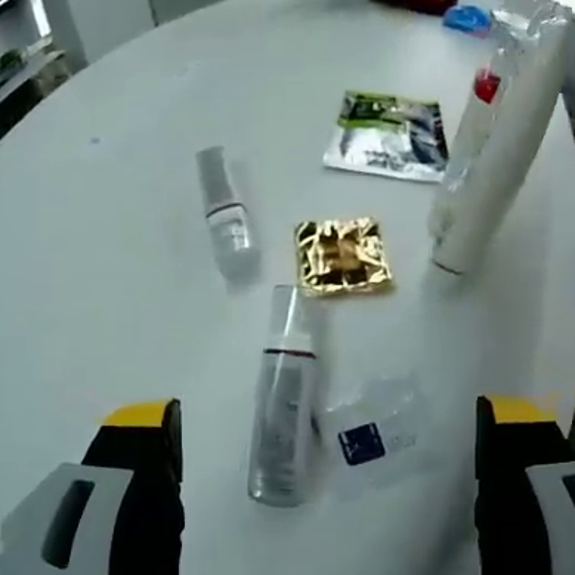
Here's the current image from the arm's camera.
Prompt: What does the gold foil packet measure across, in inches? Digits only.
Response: 2.5

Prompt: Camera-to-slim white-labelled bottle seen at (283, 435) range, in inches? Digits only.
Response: 5.4

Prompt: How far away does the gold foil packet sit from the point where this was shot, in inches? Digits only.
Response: 8.5

